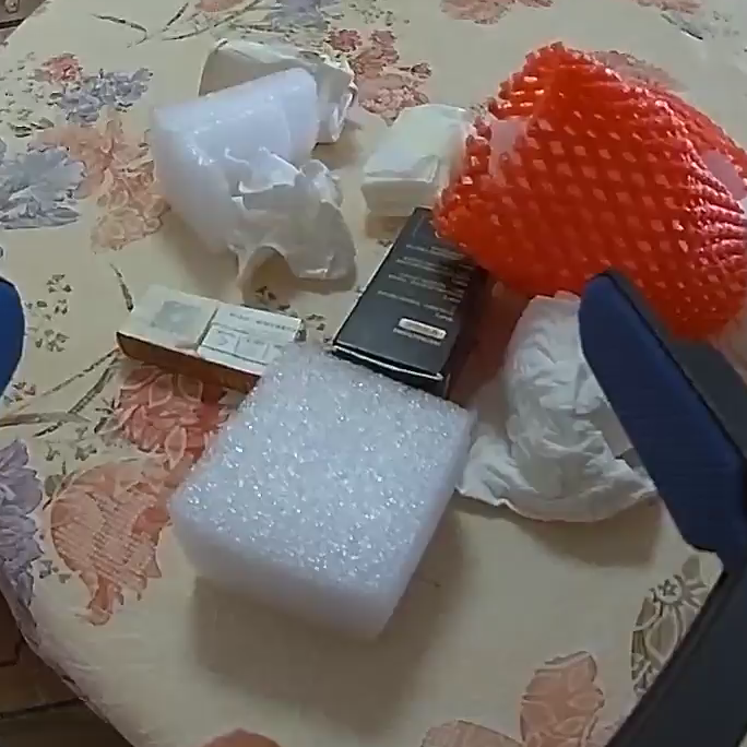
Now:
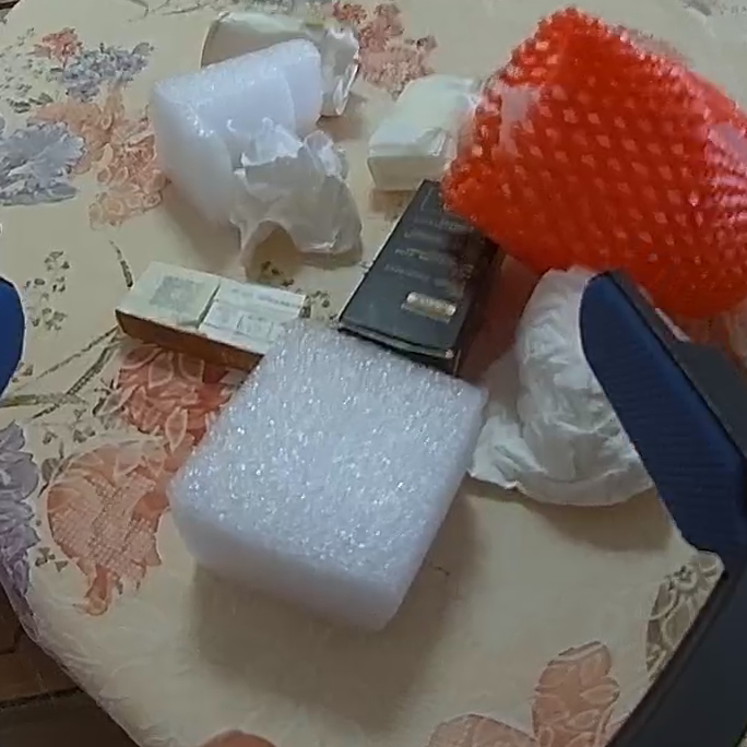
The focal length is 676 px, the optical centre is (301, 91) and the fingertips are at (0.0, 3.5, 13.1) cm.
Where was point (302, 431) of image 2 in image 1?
[297, 449]
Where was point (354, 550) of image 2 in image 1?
[346, 562]
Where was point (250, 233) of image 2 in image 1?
[248, 258]
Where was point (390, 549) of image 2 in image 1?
[381, 561]
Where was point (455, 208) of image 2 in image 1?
[446, 235]
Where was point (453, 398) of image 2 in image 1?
[442, 418]
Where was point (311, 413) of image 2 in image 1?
[306, 431]
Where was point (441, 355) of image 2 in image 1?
[431, 377]
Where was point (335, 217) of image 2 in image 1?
[330, 243]
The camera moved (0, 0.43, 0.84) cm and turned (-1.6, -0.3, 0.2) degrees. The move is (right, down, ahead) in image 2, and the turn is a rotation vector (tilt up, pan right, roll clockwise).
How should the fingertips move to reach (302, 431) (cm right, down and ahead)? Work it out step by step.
In image 1: (297, 449)
Lens distortion: too large to triangulate
Depth ≈ 15.6 cm
Right of the camera ≈ 0.0 cm
Down from the camera ≈ 8.6 cm
Offset = (right, down, depth) - fingertips = (0.0, 8.6, 15.6) - (0.0, 3.5, 13.1) = (0.0, 5.1, 2.5) cm
Between the fingers? no
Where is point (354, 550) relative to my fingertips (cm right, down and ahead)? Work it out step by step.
In image 1: (346, 562)
Lens distortion: too large to triangulate
Depth ≈ 12.7 cm
Right of the camera ≈ 1.2 cm
Down from the camera ≈ 10.4 cm
Offset = (right, down, depth) - fingertips = (1.2, 10.4, 12.7) - (0.0, 3.5, 13.1) = (1.2, 6.9, -0.4) cm
Between the fingers? no
